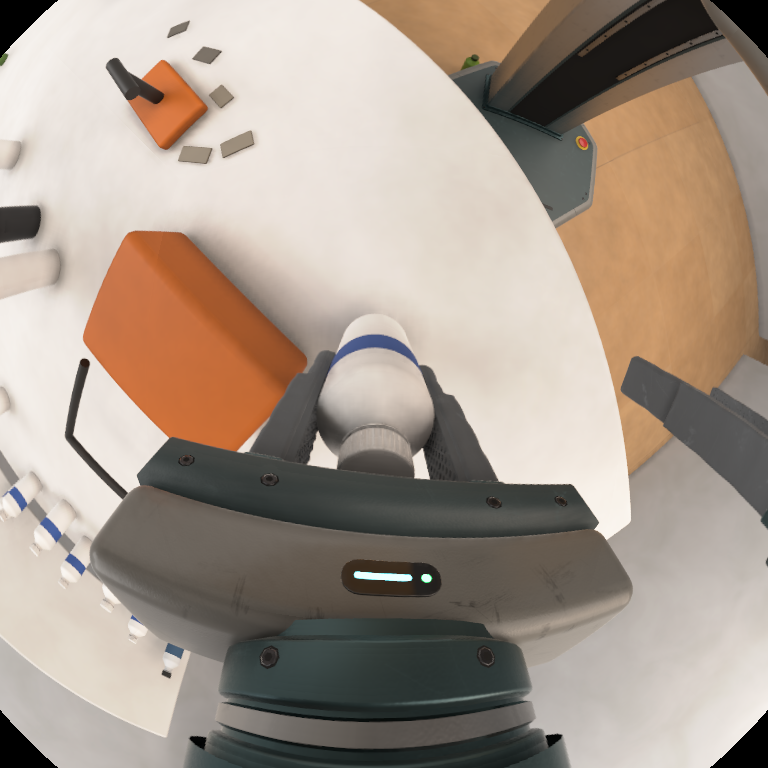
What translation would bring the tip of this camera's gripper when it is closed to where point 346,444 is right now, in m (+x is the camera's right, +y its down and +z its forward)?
(-0.006, 0.028, -0.102)

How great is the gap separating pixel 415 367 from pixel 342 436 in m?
0.05

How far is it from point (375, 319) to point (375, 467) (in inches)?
5.61

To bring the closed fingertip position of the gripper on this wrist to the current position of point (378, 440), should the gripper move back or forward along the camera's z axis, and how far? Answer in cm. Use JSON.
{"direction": "back", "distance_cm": 10.6}

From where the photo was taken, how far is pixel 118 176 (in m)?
0.20

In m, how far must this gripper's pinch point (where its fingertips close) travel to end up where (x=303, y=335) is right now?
0.12

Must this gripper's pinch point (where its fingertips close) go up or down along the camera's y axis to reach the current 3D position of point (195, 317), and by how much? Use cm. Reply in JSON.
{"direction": "up", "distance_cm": 4.2}

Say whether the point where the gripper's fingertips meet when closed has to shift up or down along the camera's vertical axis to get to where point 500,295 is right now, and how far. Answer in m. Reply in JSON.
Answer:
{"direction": "up", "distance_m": 0.081}

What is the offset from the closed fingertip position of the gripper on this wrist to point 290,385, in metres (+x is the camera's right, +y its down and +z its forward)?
(-0.038, 0.007, -0.066)

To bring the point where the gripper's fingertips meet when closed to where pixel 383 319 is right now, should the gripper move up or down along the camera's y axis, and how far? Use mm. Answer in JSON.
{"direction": "up", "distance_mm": 42}

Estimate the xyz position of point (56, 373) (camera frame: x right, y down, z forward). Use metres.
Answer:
(-0.534, -0.017, 0.286)

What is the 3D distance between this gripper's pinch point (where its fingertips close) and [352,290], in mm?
105

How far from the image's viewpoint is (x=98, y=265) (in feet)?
0.78

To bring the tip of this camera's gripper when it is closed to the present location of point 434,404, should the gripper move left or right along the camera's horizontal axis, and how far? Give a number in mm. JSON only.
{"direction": "right", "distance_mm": 32}

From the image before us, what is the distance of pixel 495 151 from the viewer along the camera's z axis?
0.22 m

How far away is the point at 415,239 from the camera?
0.26m

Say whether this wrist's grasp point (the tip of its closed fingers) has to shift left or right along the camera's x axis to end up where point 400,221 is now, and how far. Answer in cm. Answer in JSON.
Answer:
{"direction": "right", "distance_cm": 2.2}

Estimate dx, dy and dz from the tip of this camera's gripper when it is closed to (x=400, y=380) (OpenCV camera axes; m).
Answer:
(0.014, 0.005, -0.081)

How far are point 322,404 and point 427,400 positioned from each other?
0.152 feet

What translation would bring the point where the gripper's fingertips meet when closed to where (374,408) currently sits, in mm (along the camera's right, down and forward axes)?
(3, 17, -87)
